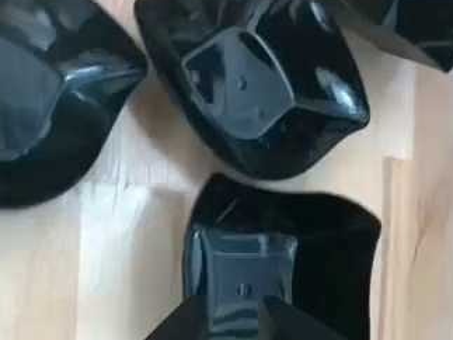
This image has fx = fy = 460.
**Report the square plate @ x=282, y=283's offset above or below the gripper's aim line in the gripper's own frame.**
Down 3.2 centimetres.

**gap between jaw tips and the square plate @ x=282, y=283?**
Roughly 8.8 centimetres.

